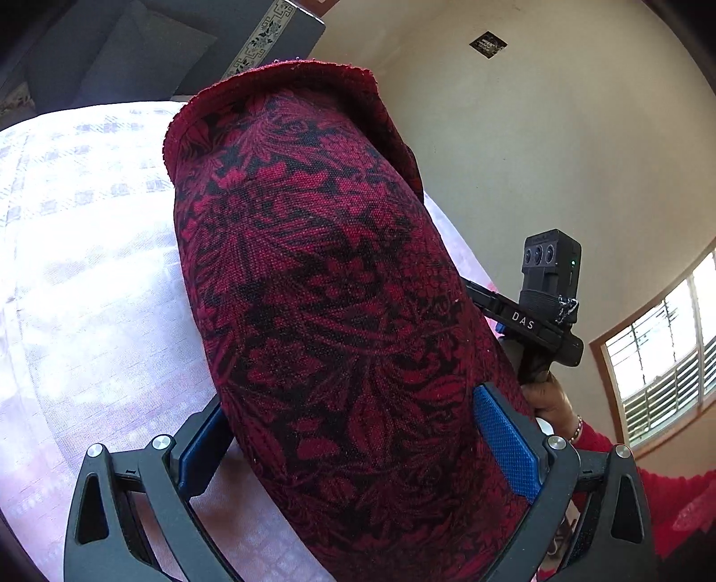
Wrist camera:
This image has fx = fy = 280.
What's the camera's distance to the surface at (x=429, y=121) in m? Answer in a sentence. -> It's roughly 1.35 meters from the lens.
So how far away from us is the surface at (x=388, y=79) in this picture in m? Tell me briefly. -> 1.34 meters or so.
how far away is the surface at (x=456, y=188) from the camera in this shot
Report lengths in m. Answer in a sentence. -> The surface at (x=456, y=188) sits about 1.43 meters away.
